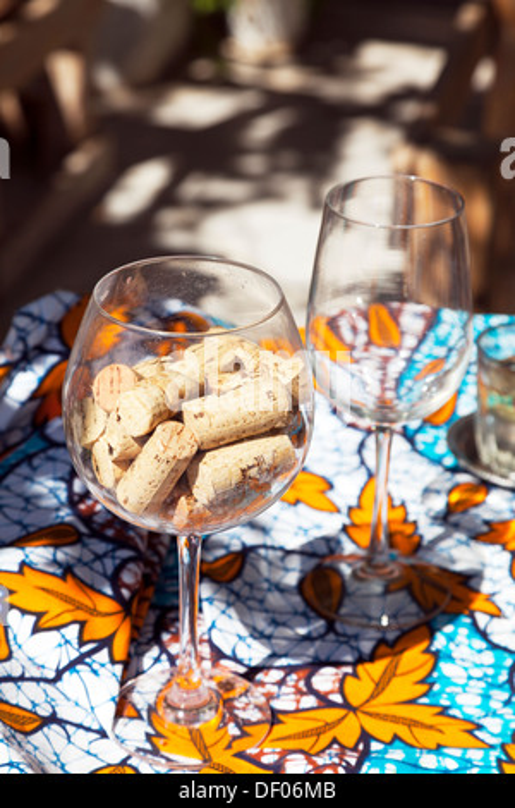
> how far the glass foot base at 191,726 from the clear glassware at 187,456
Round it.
6 inches
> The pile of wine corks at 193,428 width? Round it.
3 inches
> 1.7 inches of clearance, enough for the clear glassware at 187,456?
no
